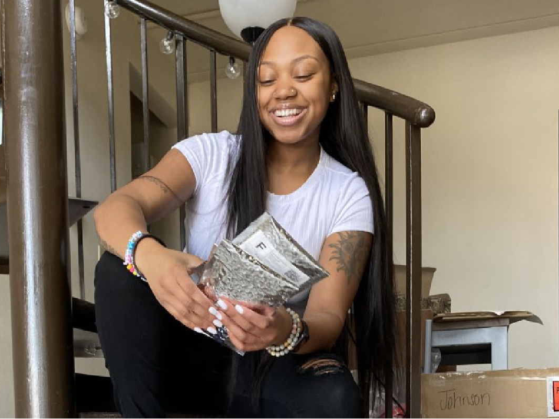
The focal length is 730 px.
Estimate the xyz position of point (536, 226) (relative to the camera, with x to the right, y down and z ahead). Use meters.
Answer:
(1.78, 0.12, 5.03)

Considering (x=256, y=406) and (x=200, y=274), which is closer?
(x=200, y=274)

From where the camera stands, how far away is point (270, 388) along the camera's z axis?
3.87 feet

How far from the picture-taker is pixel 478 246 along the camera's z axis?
5175 mm

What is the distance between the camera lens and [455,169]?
526 centimetres

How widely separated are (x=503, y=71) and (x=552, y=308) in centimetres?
169

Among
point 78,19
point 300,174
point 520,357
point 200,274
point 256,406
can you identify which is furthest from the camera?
point 520,357

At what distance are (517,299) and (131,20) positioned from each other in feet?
10.5

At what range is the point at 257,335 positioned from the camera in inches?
39.4

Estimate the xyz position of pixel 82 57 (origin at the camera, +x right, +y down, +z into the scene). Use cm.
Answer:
(-100, -77, 366)

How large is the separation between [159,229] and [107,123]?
2.26 m

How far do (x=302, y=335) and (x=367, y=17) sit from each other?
4.04 meters

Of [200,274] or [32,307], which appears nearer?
[200,274]

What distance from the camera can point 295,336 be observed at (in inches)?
43.7

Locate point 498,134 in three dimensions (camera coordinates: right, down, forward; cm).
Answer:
(155, -54, 516)

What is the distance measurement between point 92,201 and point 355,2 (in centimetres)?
331

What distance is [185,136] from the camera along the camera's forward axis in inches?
77.0

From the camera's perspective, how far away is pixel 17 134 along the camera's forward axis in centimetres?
124

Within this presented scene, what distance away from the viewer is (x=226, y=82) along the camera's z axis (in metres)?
5.84

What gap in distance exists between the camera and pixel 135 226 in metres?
1.16

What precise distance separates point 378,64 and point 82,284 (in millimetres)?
3841

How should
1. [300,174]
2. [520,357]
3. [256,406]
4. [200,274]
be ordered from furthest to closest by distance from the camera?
[520,357] → [300,174] → [256,406] → [200,274]

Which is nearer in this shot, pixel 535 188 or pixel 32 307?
pixel 32 307
